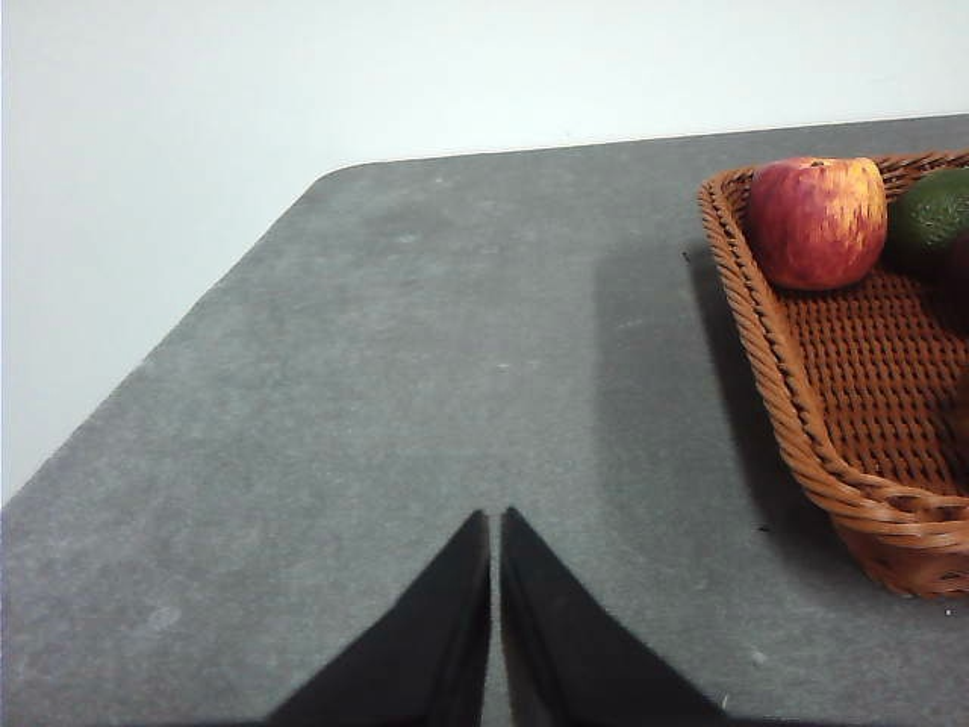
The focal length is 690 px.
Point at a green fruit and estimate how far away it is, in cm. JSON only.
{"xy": [927, 218], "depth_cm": 35.7}
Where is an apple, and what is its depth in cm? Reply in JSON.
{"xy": [815, 211], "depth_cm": 34.4}
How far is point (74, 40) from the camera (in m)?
0.704
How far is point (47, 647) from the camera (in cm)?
25.3
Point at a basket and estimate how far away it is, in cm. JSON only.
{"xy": [856, 367], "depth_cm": 32.1}
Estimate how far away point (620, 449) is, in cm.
30.9
